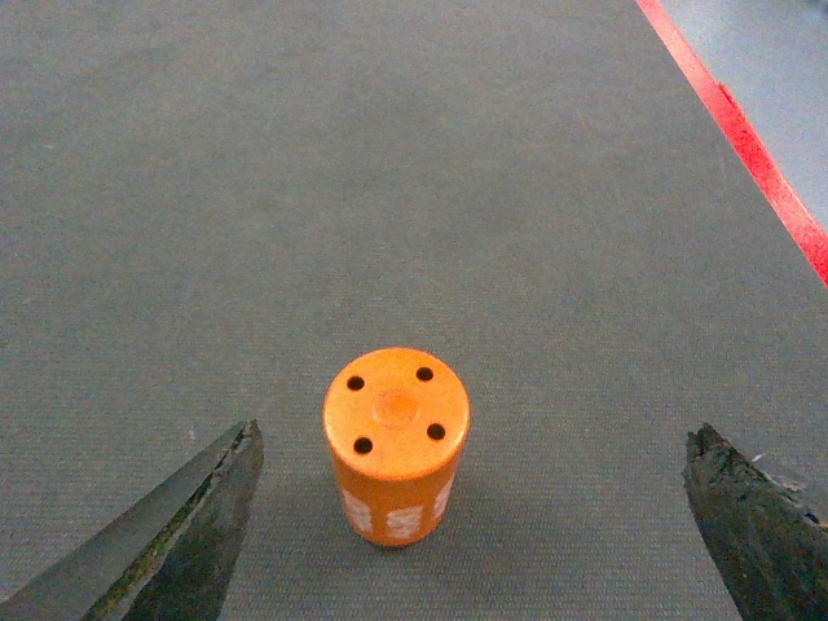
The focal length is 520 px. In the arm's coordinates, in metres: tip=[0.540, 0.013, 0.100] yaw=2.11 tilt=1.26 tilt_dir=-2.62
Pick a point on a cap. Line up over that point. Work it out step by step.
Cap: at (395, 444)
Where the gripper would land: (432, 605)
Offset right in the picture ≈ -0.016 m
Offset up in the picture ≈ 0.022 m
Picture right, in the arm's axes = (cos(yaw), sin(yaw)) = (cos(2.11), sin(2.11)) = (-0.513, 0.858)
Picture up, in the arm's axes = (-sin(yaw), cos(yaw)) = (-0.858, -0.513)
Move = offset right × picture right + offset up × picture up = -0.016 × (-0.513, 0.858) + 0.022 × (-0.858, -0.513) = (-0.011, -0.025) m
New position = tip + move = (0.540, 0.013) + (-0.011, -0.025) = (0.529, -0.012) m
Distance to move = √((-0.011)² + (-0.025)²) = 0.027 m
Lined up before the move (within 0.02 m)? 0.027 ≥ 0.02, so no
